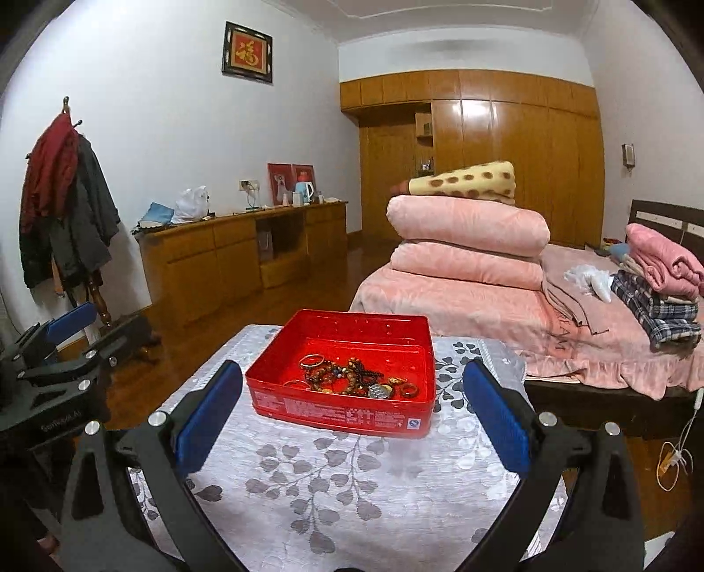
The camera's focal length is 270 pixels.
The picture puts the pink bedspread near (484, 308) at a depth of 0.8 m.
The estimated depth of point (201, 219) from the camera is 1.6 m.
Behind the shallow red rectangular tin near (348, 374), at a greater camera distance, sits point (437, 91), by 2.2 m.
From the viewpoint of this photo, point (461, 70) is 2.4 m away.
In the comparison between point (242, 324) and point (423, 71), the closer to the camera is point (242, 324).
